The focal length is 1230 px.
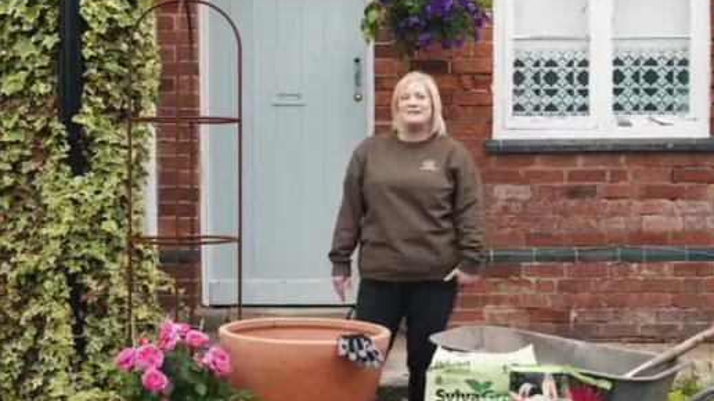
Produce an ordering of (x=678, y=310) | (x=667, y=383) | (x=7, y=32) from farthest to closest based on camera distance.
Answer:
(x=678, y=310) → (x=7, y=32) → (x=667, y=383)

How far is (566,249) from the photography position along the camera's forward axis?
769 cm

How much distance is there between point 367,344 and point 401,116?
104 centimetres

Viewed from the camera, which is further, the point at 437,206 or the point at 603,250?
the point at 603,250

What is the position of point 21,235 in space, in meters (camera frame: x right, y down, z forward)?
(-1.69, 0.18, 6.25)

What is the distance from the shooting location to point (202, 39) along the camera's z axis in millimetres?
7946

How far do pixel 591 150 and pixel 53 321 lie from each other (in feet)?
11.4

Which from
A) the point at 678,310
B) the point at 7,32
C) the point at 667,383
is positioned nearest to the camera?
the point at 667,383

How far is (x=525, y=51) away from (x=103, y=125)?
2.88 metres

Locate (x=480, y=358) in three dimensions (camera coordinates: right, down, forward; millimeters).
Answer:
(496, 635, 4885)

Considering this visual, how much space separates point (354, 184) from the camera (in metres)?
5.60

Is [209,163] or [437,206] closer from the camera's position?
[437,206]

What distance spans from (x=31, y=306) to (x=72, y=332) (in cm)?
25

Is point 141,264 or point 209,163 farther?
point 209,163

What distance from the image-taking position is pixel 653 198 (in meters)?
7.67

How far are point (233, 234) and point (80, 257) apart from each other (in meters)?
1.97

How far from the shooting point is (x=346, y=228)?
5.65m

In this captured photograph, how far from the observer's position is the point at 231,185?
8.07 metres

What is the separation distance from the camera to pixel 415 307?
5.53m

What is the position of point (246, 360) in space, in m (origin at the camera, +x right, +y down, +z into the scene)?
(-0.46, 0.68, 5.19)

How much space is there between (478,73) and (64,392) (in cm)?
324

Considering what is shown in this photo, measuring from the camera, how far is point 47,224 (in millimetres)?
6178

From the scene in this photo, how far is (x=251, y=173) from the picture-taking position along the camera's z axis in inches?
315
